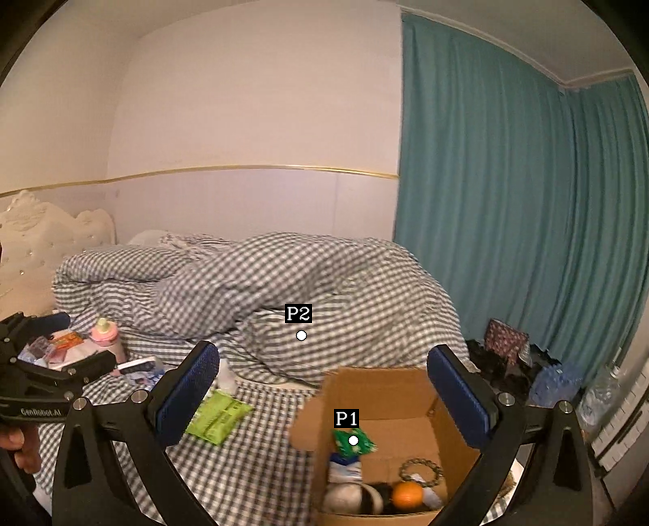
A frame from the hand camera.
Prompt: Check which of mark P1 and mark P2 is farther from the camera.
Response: Mark P2.

